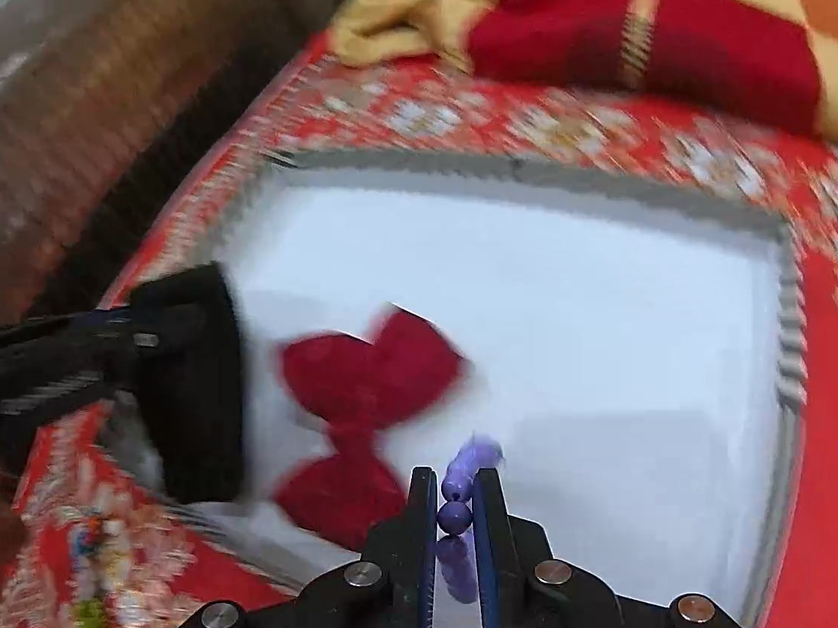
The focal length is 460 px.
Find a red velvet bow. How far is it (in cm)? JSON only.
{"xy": [358, 386], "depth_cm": 20.1}
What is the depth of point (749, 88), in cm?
22.3
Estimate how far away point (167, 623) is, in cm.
19.5
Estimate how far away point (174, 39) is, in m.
0.371
